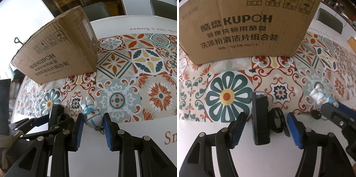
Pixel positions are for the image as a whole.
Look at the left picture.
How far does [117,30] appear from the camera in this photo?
28.7 centimetres

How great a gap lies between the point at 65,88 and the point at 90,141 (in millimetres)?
149

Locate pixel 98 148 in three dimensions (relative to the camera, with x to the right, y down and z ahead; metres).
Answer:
(0.018, 0.107, 0.129)

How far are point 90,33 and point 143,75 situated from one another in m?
0.17

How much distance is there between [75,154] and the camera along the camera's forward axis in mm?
137

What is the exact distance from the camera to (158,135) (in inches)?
3.74

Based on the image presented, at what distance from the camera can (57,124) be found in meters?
0.13

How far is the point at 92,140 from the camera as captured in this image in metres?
0.14

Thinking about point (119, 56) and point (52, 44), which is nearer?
point (52, 44)

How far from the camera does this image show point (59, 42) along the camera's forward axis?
0.14m

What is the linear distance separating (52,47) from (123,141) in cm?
18.5

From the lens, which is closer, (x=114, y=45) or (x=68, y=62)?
(x=68, y=62)

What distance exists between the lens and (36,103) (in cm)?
26.4

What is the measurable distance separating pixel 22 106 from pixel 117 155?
407 mm

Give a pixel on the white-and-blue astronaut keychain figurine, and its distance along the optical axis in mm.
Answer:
[91, 116], 107 mm

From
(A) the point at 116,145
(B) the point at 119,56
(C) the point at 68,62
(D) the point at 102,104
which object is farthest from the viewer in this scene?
(B) the point at 119,56

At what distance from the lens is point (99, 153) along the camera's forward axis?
0.404 ft

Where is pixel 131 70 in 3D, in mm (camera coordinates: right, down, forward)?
(96, -41, 178)
